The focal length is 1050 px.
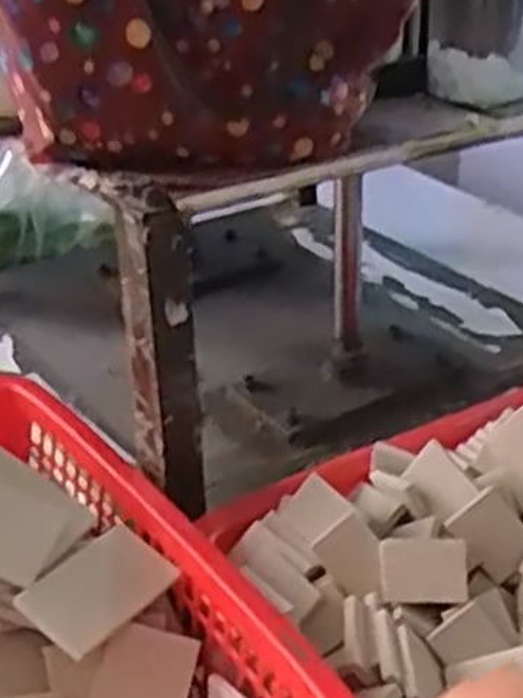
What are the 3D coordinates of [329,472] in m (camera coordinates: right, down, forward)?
(0.049, 0.089, 0.755)

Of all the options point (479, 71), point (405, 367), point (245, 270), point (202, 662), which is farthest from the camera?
point (245, 270)

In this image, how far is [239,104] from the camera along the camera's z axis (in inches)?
24.92

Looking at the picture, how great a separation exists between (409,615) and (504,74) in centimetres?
41.2

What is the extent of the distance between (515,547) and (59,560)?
28.8 centimetres

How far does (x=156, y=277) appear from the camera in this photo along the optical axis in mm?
644

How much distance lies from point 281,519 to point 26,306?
51.1cm

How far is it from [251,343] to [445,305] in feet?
0.708

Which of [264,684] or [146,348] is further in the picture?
[146,348]

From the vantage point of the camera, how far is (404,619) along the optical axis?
64.2 cm

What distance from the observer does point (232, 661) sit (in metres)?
0.608

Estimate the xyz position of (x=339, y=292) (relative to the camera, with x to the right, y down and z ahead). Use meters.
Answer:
(0.069, -0.050, 0.923)

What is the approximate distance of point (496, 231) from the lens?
1417 millimetres

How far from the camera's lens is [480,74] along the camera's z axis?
0.782 meters

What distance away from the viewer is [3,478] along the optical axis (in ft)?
2.228

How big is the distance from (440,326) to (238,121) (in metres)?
0.446

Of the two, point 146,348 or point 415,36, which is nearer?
point 146,348

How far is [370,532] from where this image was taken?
66.4 centimetres

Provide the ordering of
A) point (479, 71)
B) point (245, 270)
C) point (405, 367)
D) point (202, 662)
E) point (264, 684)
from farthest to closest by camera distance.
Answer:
point (245, 270), point (405, 367), point (479, 71), point (202, 662), point (264, 684)

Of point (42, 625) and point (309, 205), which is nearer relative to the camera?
point (42, 625)

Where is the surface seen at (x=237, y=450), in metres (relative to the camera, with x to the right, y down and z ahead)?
(-0.021, 0.086, 0.889)

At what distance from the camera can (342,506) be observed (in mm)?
678

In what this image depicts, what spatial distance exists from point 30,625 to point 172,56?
35.1 cm
